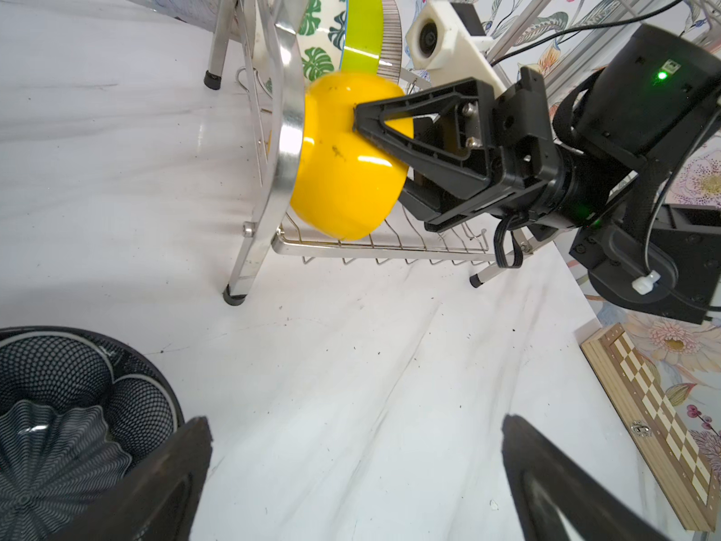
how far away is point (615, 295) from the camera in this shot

20.7 centimeters.

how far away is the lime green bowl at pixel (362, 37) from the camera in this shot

23.1 centimeters.

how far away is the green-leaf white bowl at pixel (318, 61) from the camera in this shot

22.7 centimeters.

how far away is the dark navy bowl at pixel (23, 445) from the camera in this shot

13.9 centimeters.

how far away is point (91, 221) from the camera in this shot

20.4 centimeters.

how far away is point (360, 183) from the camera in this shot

18.1 centimeters.

